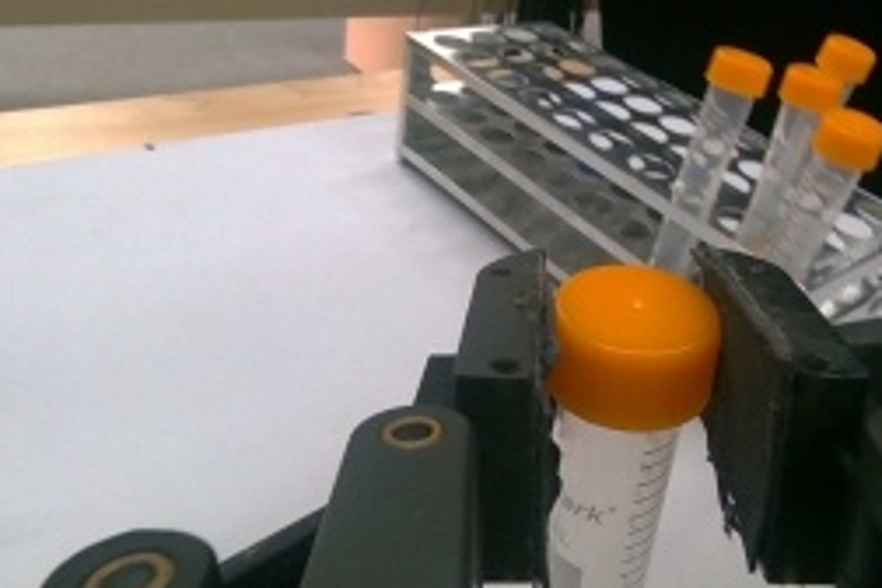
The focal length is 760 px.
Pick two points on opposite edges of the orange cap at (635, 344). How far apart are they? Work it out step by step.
Physical span ~ 2.0 cm
Edge pixels: (631, 432), (639, 267)
Span in pixels = sqrt((639 - 631)**2 + (432 - 267)**2) = 165 px
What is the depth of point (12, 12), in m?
1.260
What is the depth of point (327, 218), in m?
0.367
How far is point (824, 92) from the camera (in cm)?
26.9
